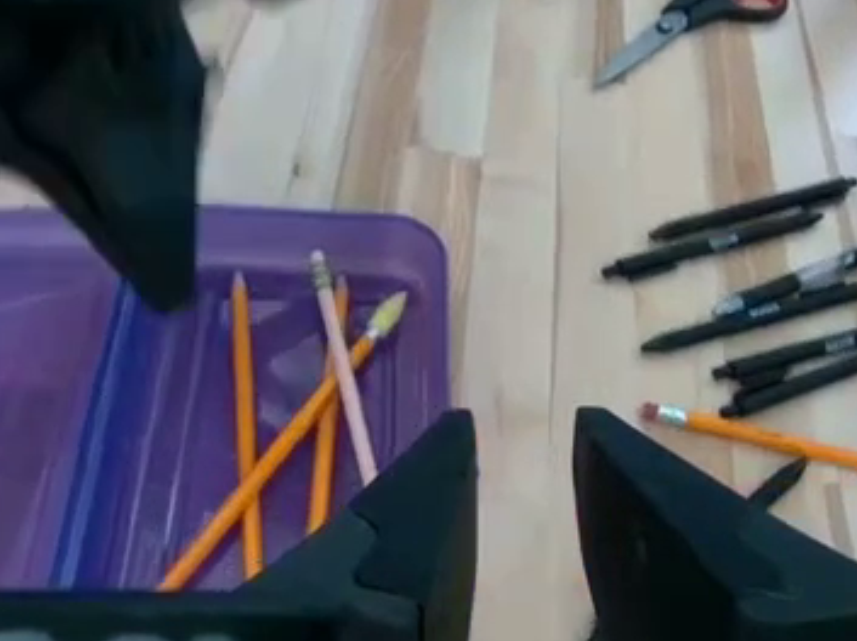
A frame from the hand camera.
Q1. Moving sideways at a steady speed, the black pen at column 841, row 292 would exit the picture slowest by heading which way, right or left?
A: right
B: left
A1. B

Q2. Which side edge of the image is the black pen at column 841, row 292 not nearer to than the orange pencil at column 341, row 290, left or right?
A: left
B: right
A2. A

